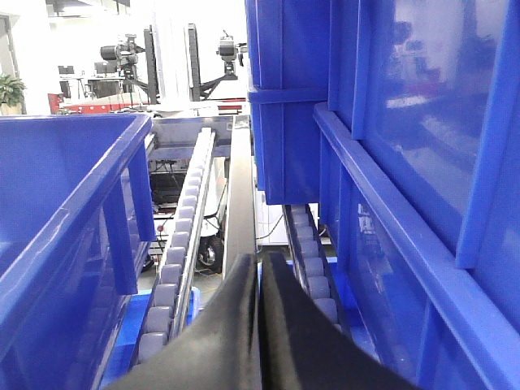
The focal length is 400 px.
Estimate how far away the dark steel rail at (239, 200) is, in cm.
61.5
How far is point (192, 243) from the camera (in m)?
0.55
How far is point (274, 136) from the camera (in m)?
0.55
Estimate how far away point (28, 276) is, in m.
0.21
